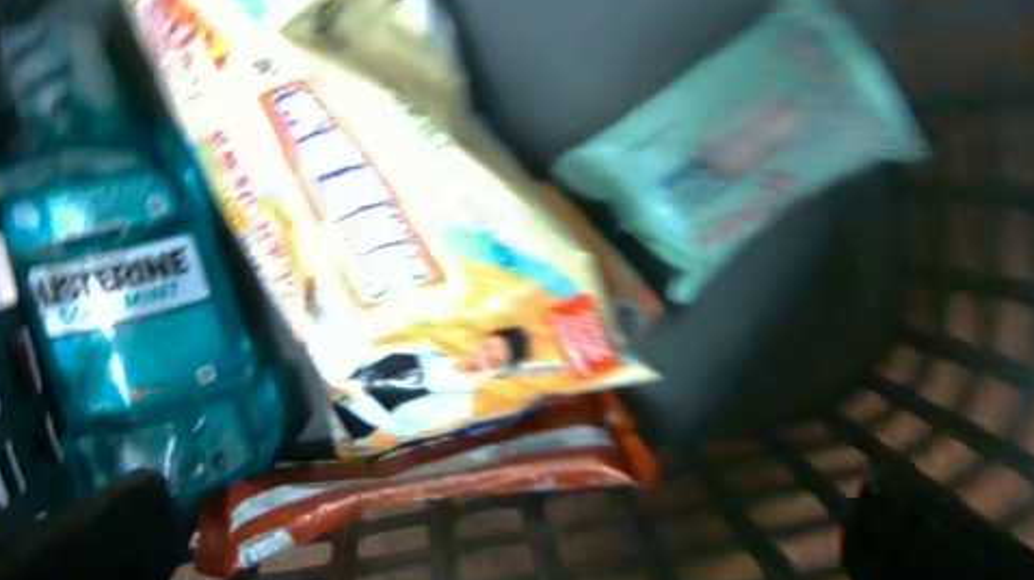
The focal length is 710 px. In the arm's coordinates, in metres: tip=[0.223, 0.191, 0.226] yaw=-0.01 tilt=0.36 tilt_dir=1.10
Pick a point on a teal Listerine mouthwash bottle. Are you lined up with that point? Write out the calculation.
Teal Listerine mouthwash bottle: at (169, 403)
Spot straight below the gripper: (429, 303)
Error right in the picture ≈ -0.094 m
Error up in the picture ≈ -0.039 m
Picture right, in the arm's axes = (cos(yaw), sin(yaw)) = (cos(-0.01), sin(-0.01)) = (1.000, -0.010)
Picture up, in the arm's axes = (-sin(yaw), cos(yaw)) = (0.010, 1.000)
Move = error right * picture right + error up * picture up = -0.094 * (1.000, -0.010) + (-0.039) * (0.010, 1.000) = (-0.094, -0.038) m
Goal = tip + move = (0.223, 0.191) + (-0.094, -0.038) = (0.129, 0.153) m
Length of the move = sqrt((-0.094)^2 + (-0.038)^2) = 0.101 m
Lined up (within 0.02 m)? 0.101 >= 0.02, so no
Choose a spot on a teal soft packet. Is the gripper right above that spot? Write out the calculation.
Teal soft packet: at (781, 115)
Spot straight below the gripper: (429, 303)
Error right in the picture ≈ 0.141 m
Error up in the picture ≈ 0.068 m
Picture right, in the arm's axes = (cos(yaw), sin(yaw)) = (cos(-0.01), sin(-0.01)) = (1.000, -0.010)
Picture up, in the arm's axes = (-sin(yaw), cos(yaw)) = (0.010, 1.000)
Move = error right * picture right + error up * picture up = 0.141 * (1.000, -0.010) + 0.068 * (0.010, 1.000) = (0.142, 0.067) m
Goal = tip + move = (0.223, 0.191) + (0.142, 0.067) = (0.365, 0.258) m
Length of the move = sqrt(0.142^2 + 0.067^2) = 0.157 m
Lined up (within 0.02 m)? 0.157 >= 0.02, so no
